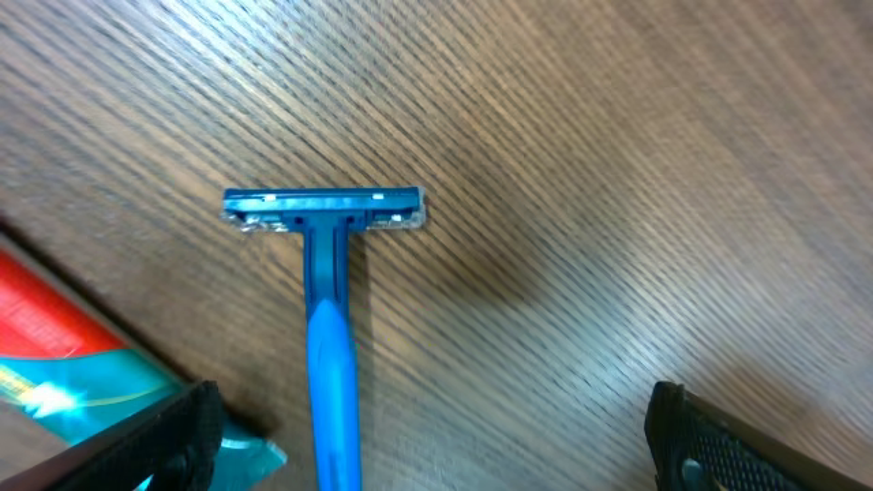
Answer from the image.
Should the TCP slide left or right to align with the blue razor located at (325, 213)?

left

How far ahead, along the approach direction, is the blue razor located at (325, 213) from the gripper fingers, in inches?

0.6 inches

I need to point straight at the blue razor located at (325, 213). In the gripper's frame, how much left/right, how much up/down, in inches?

left: 0.9 inches, up: 1.5 inches

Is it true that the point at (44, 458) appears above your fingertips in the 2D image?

no

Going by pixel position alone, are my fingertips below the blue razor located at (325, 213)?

yes

